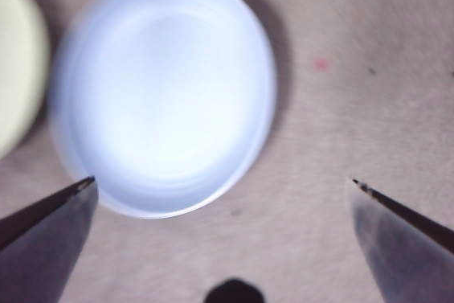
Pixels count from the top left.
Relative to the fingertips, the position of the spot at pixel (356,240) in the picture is lower.
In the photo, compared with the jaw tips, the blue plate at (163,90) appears higher.
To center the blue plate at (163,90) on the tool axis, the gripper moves 2.3 in left and 0.9 in down.
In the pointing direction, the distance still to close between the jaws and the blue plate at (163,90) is 8.1 in.
